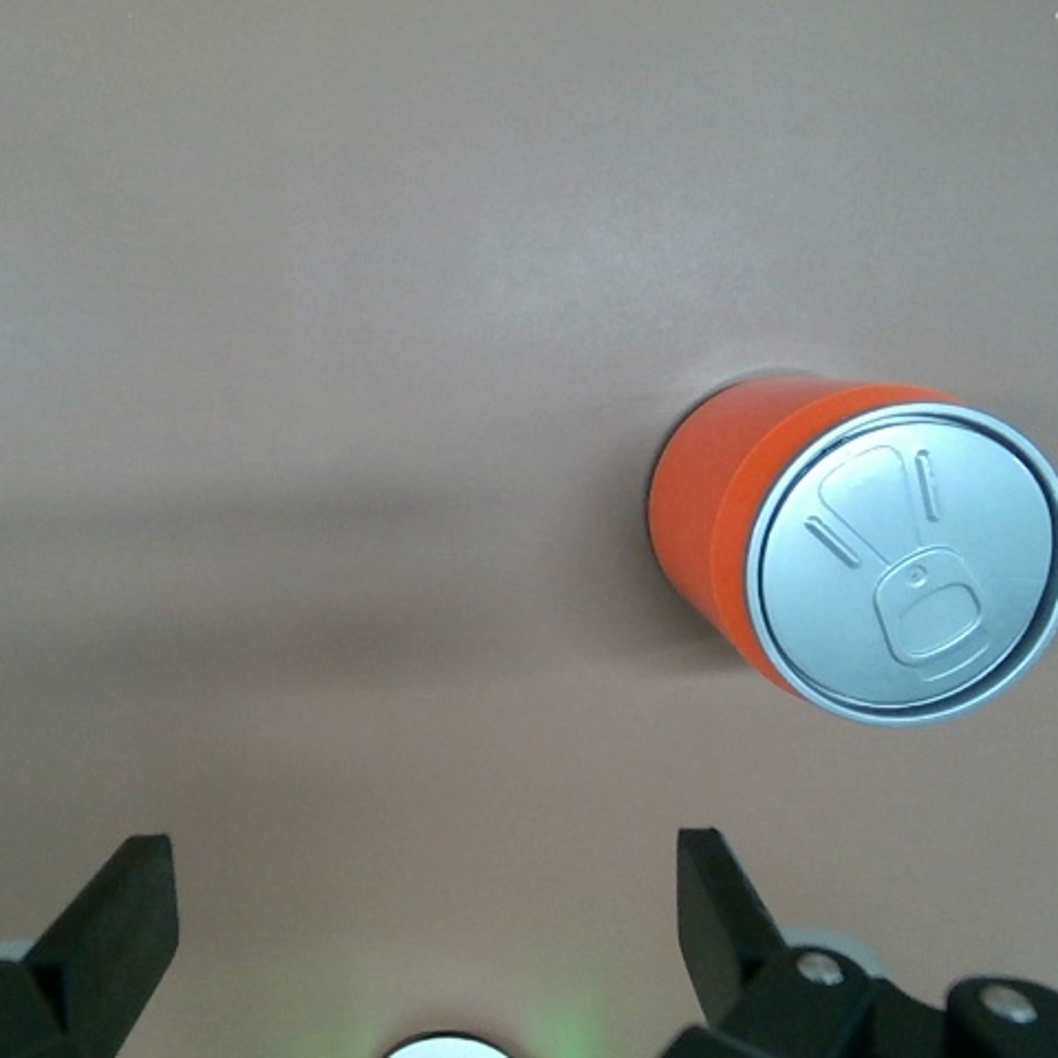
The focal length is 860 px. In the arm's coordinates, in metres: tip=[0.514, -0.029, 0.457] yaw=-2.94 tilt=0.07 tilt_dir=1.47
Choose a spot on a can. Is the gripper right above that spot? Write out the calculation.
Can: at (743, 541)
Going straight down, the gripper lands at: (475, 500)
Gap right in the picture ≈ 0.137 m
Gap up in the picture ≈ 0.006 m, after correcting for the viewing angle (in raw pixels, the point is below the landing spot)
Picture right, in the arm's axes = (cos(yaw), sin(yaw)) = (cos(-2.94), sin(-2.94)) = (-0.980, -0.200)
Picture up, in the arm's axes = (-sin(yaw), cos(yaw)) = (0.200, -0.980)
Move = gap right × picture right + gap up × picture up = 0.137 × (-0.980, -0.200) + 0.006 × (0.200, -0.980) = (-0.133, -0.033) m
New position = tip + move = (0.514, -0.029) + (-0.133, -0.033) = (0.381, -0.062) m
Length of the move = √((-0.133)² + (-0.033)²) = 0.137 m
Lined up (within 0.02 m)? 0.137 ≥ 0.02, so no
